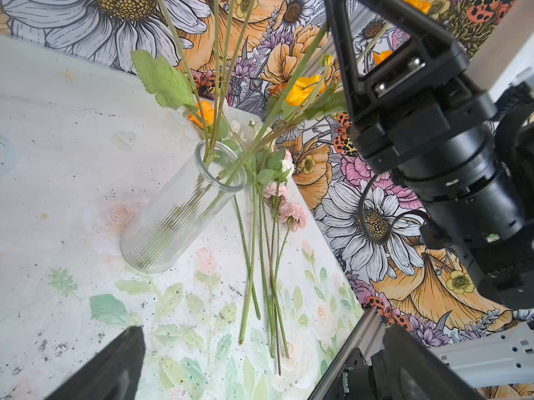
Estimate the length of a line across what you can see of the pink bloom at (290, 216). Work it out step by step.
True size ≈ 7.1 cm
Edge pixels: (279, 214), (306, 219)
Size in the image = sqrt((306 - 279)^2 + (219 - 214)^2) = 27 px
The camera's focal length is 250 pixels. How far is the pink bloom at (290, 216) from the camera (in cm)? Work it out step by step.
Distance from the camera = focal length * true size / size in the image = 250 * 7.1 / 27 = 65.7 cm
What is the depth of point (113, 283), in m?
0.326
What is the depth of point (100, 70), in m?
0.494
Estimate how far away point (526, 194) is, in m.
0.179
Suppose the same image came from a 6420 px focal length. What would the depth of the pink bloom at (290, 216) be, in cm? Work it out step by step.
Distance from the camera = focal length * true size / size in the image = 6420 * 7.1 / 27 = 1688.2 cm
